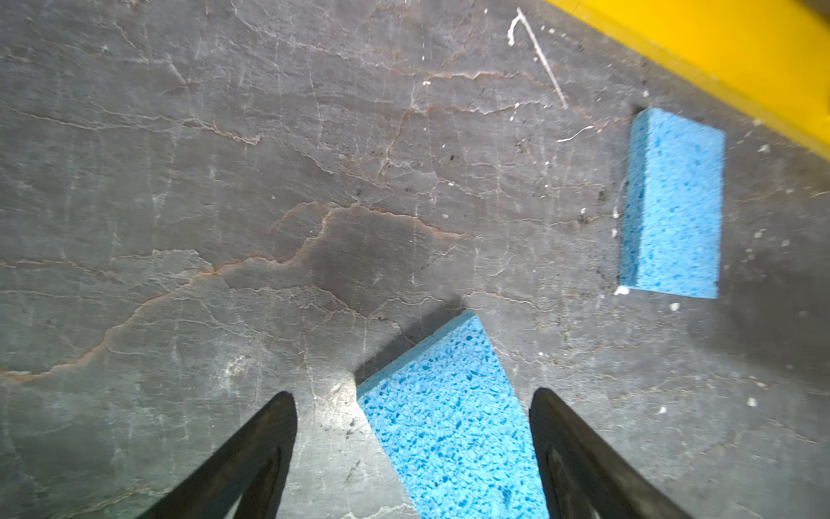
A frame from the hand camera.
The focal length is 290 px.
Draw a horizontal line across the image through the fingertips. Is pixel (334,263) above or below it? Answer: Pixel (334,263) appears above the fingertips in the image.
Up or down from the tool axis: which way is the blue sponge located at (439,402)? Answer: You'd move down.
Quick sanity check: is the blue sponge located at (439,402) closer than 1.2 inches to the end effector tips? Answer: no
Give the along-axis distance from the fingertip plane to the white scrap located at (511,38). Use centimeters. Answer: About 16.9 centimeters, forward only.
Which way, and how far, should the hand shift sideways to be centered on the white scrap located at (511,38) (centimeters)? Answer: Best guess: 6.8 centimeters right.
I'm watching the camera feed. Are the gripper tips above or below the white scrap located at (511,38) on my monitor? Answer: In the shot, the gripper tips are below the white scrap located at (511,38).
